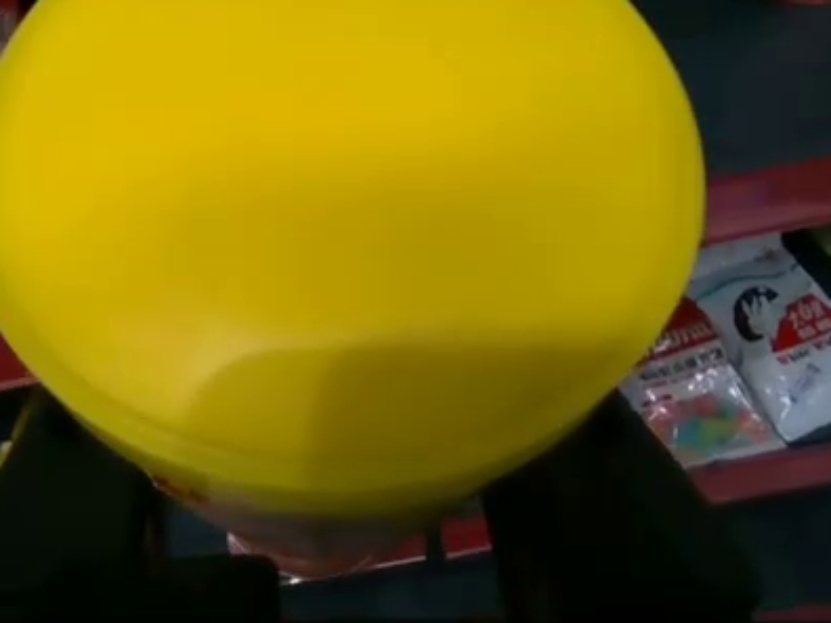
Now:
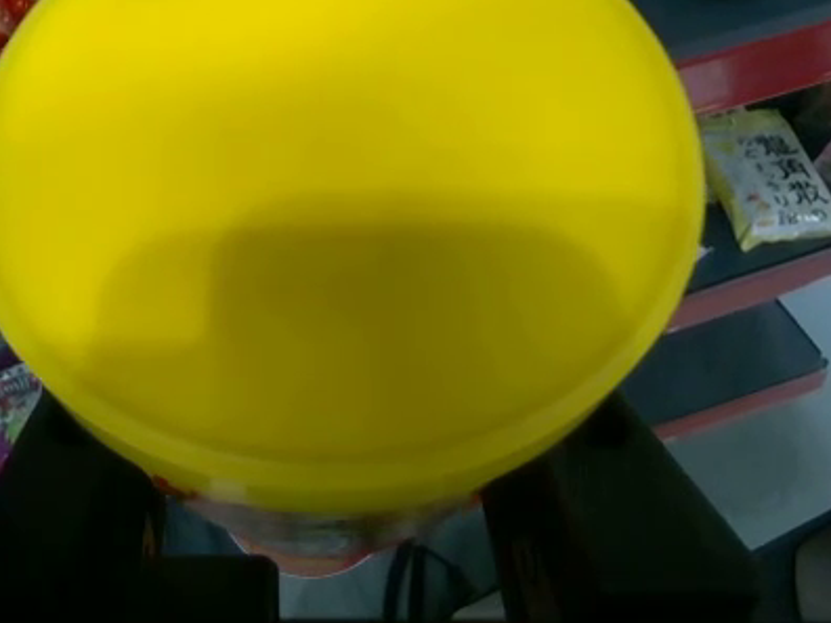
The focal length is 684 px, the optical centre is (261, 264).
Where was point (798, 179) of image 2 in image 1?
out of view
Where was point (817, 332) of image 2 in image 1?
out of view
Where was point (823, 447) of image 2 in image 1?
out of view
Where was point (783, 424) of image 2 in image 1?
out of view
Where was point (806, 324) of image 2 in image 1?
out of view
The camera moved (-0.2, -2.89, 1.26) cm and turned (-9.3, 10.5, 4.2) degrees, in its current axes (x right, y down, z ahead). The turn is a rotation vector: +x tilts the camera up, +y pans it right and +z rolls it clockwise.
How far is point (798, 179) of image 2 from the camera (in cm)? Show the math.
In image 1: out of view, so can't triangulate
Depth by eye: about 82.5 cm
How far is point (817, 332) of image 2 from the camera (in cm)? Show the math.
In image 1: out of view, so can't triangulate
Depth by eye: about 126.5 cm
